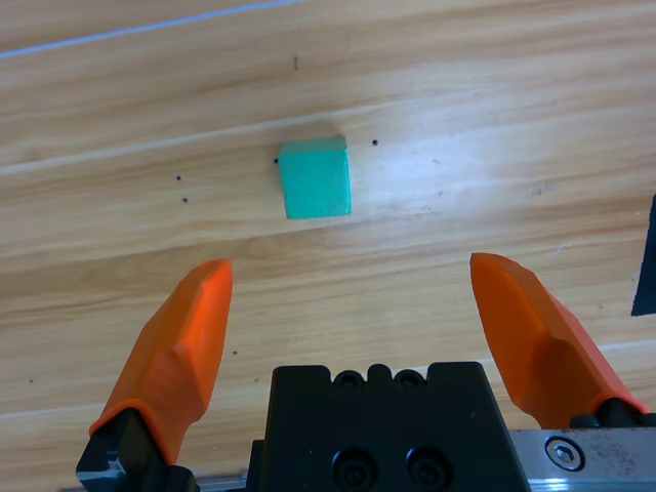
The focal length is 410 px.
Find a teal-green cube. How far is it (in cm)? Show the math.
Pixel: (313, 164)
Edges: (282, 182), (349, 175)
Size in the image = √((349 − 282)² + (182 − 175)²) = 67 px
Real size ≈ 3.9 cm
Distance from the camera = focal length × real size / size in the image = 410 × 3.9 / 67 = 23.9 cm
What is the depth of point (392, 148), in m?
0.269
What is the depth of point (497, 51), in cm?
24.4
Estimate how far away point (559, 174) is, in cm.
27.4
